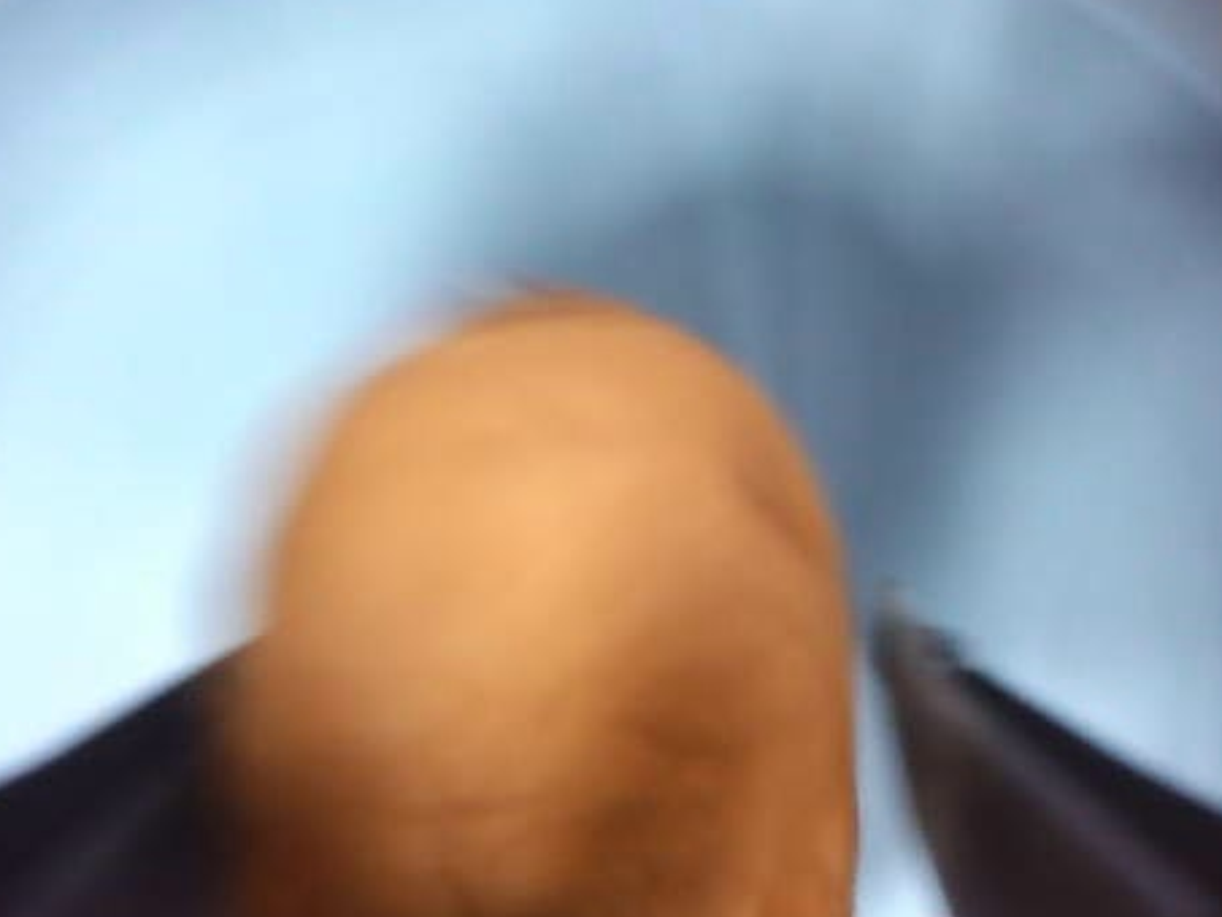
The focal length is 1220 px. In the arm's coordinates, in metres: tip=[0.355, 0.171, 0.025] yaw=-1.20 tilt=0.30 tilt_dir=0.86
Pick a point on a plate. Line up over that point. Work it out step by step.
Plate: at (31, 177)
Going straight down, the gripper lands at: (591, 650)
Gap right in the picture ~ -0.059 m
Gap up in the picture ~ 0.051 m
Picture right, in the arm's axes = (cos(yaw), sin(yaw)) = (cos(-1.20), sin(-1.20)) = (0.362, -0.932)
Picture up, in the arm's axes = (-sin(yaw), cos(yaw)) = (0.932, 0.362)
Move = gap right * picture right + gap up * picture up = -0.059 * (0.362, -0.932) + 0.051 * (0.932, 0.362) = (0.026, 0.073) m
Goal = tip + move = (0.355, 0.171) + (0.026, 0.073) = (0.381, 0.244) m
Distance to move = sqrt(0.026**2 + 0.073**2) = 0.077 m
Lined up already (within 0.02 m)? 0.077 >= 0.02, so no
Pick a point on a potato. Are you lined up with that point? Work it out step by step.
Potato: at (544, 528)
Going straight down, the gripper lands at: (591, 650)
Gap right in the picture ~ 0.001 m
Gap up in the picture ~ 0.022 m
Picture right, in the arm's axes = (cos(yaw), sin(yaw)) = (cos(-1.20), sin(-1.20)) = (0.362, -0.932)
Picture up, in the arm's axes = (-sin(yaw), cos(yaw)) = (0.932, 0.362)
Move = gap right * picture right + gap up * picture up = 0.001 * (0.362, -0.932) + 0.022 * (0.932, 0.362) = (0.021, 0.007) m
Goal = tip + move = (0.355, 0.171) + (0.021, 0.007) = (0.376, 0.178) m
Distance to move = sqrt(0.021**2 + 0.007**2) = 0.022 m
Lined up (within 0.02 m)? 0.022 >= 0.02, so no
